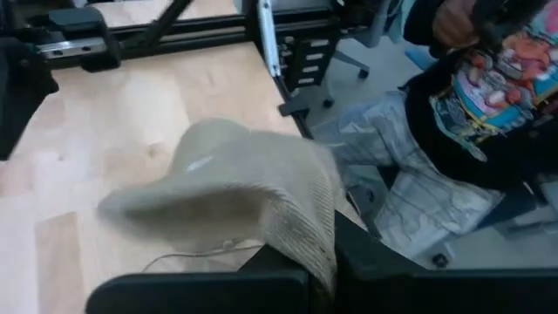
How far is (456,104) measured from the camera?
0.653 metres

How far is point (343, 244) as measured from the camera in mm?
69

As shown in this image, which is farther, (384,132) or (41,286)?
(384,132)

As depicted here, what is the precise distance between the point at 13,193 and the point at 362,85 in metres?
1.517

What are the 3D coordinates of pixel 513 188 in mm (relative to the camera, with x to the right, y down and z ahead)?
(571, 70, 686)

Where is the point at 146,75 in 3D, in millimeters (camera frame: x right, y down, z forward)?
(-257, -162, 537)

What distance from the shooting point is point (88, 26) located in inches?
8.32

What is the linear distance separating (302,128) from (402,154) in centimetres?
42.2

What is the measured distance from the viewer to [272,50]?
581mm

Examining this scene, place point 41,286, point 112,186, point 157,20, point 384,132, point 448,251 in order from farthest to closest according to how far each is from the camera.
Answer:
point 448,251 > point 384,132 > point 157,20 > point 112,186 > point 41,286

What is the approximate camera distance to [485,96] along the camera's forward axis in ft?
1.957

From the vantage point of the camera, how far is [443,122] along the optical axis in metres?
0.693

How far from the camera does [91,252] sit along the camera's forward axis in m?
0.377

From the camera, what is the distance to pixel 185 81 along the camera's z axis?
54.5 centimetres

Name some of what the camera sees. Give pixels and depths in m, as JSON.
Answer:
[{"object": "seated person", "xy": [462, 105], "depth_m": 0.641}, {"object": "tan cap", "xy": [245, 187], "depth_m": 0.083}]

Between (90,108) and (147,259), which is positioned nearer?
(147,259)

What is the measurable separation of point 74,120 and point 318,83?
623 millimetres

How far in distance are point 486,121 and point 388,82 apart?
108.9 cm
